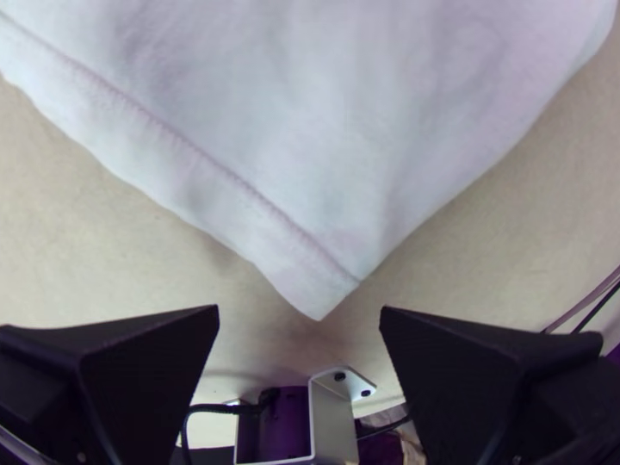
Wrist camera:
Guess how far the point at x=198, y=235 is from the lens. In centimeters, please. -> 10.8 centimetres
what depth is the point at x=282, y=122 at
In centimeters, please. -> 8.5 centimetres
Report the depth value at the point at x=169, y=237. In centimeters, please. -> 10.7 centimetres
